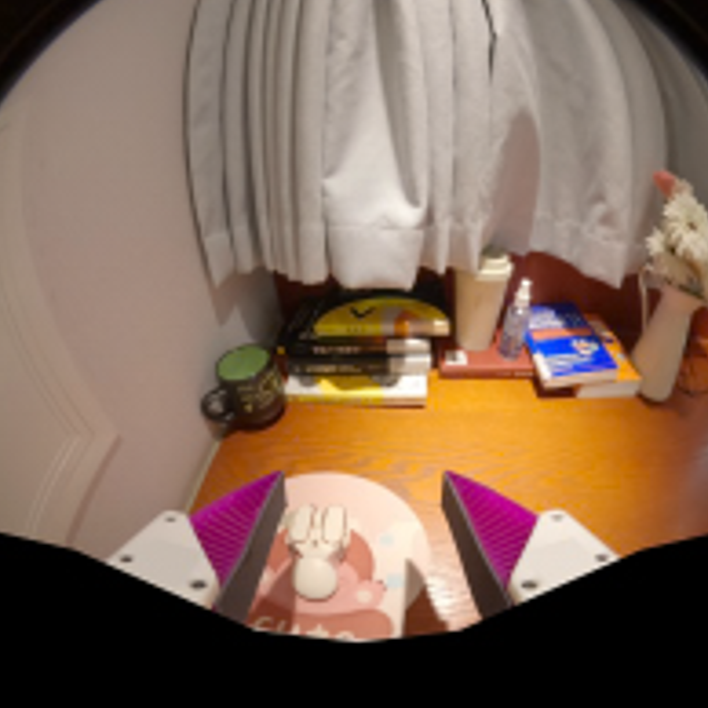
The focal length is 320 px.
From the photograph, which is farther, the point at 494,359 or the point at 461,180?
the point at 494,359

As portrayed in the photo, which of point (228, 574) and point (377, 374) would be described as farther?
point (377, 374)

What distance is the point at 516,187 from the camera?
36.0cm

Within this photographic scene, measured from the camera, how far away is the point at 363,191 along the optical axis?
30.8cm

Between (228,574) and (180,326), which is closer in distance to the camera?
(228,574)

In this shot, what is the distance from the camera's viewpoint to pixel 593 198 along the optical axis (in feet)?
1.063

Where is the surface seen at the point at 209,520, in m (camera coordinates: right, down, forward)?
(-0.055, 0.064, 0.101)

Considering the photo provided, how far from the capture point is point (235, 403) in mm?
406

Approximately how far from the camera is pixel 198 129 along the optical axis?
0.286 meters

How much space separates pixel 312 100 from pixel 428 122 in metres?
0.124

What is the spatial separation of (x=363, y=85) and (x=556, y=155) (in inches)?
13.53

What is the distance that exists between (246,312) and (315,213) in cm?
25.2

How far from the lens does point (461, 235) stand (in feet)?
1.148

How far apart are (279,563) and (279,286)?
19.68 inches

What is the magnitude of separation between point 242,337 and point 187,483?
0.253 m

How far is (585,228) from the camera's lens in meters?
0.361

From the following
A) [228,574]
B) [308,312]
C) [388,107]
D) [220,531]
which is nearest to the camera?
[228,574]

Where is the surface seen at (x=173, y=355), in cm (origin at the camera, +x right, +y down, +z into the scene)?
(-21.5, 0.2, 33.7)

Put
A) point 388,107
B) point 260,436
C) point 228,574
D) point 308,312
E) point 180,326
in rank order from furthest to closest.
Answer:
point 308,312, point 260,436, point 180,326, point 388,107, point 228,574

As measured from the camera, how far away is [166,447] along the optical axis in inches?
12.44

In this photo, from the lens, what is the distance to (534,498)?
0.310m

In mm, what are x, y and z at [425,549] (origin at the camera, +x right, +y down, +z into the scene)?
(74, 205, 284)

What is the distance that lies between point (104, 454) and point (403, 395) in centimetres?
38.4
